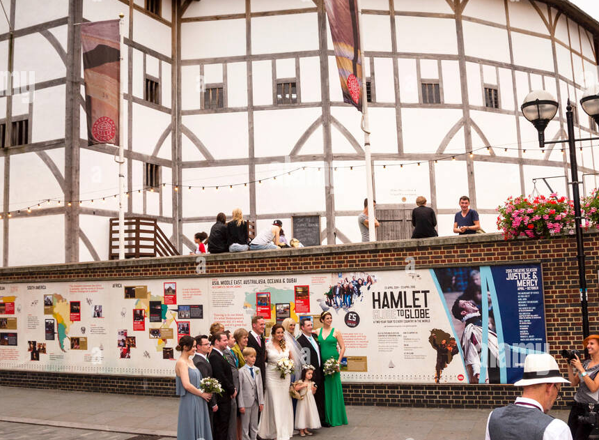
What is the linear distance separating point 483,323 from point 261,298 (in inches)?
172

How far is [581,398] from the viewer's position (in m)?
6.09

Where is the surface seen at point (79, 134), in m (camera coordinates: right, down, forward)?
(-6.76, -2.61, 19.44)

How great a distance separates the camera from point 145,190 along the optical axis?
21482mm

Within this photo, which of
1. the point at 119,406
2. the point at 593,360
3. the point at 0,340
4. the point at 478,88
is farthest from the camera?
the point at 478,88

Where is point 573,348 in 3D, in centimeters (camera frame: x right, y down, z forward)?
(463, 216, 1066)

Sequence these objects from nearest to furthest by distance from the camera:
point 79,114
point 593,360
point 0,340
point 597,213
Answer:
point 593,360 < point 597,213 < point 0,340 < point 79,114

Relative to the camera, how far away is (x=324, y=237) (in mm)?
21460

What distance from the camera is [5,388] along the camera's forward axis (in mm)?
15164

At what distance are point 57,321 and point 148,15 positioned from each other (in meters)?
12.2

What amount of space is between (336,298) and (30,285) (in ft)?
25.2

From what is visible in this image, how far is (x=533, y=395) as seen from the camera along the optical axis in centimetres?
377

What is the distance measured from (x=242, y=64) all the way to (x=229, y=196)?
4851 mm

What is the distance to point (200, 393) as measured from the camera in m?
7.84

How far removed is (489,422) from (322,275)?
28.1 feet

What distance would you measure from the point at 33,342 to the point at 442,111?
50.5 ft

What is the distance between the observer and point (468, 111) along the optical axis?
2291 cm

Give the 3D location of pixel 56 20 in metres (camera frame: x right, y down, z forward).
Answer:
(-7.75, -6.36, 20.16)

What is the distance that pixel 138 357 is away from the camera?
45.3 feet

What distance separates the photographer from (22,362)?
15.2 m

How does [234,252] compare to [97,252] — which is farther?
[97,252]

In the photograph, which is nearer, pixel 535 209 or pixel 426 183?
pixel 535 209

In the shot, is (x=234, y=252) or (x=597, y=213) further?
(x=234, y=252)
